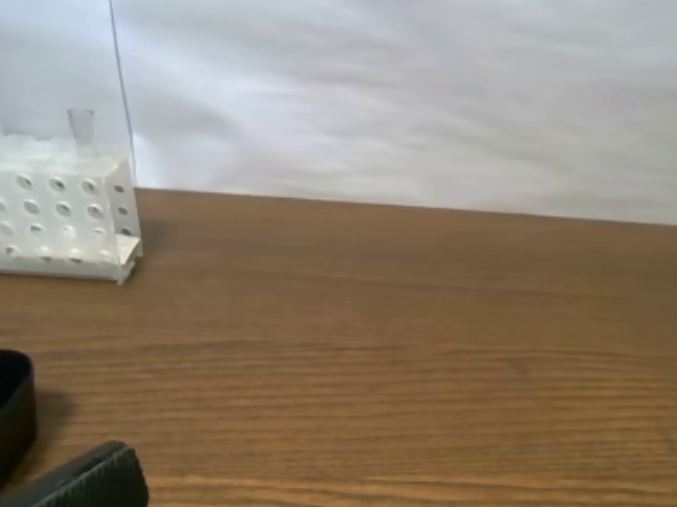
**Question:** Distance from the end of the fingers to the rack at pixel (6, 210), please.
A. 4.8 inches B. 17.1 inches C. 2.5 inches D. 9.0 inches
**Answer:** B

